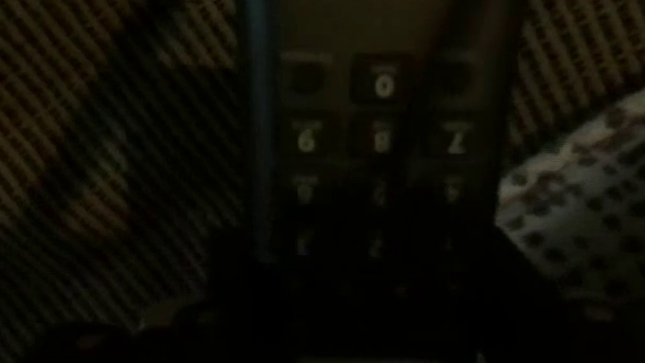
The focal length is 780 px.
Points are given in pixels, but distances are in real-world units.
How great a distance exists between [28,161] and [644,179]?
0.171 meters

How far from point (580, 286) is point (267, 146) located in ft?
0.319

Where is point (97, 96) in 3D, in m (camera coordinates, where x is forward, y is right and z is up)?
(0.226, -0.067, 0.025)

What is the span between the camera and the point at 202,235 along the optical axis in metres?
0.247

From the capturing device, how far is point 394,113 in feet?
0.450

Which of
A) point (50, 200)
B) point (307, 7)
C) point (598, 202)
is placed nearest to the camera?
point (307, 7)

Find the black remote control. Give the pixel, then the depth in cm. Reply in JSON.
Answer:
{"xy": [383, 84], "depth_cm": 13.5}

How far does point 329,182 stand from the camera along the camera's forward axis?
0.459 feet

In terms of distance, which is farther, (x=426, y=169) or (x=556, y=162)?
(x=556, y=162)

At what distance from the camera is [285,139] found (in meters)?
0.137

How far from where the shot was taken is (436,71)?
0.135 metres

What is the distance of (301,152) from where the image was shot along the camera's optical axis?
0.138 metres

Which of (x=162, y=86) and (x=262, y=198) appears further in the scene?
(x=162, y=86)

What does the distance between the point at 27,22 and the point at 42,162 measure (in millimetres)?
43

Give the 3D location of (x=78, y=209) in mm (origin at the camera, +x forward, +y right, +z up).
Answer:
(238, -77, -9)

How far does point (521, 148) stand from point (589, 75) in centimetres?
2.7

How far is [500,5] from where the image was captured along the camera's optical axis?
0.434 ft

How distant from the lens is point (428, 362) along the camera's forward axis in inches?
6.17
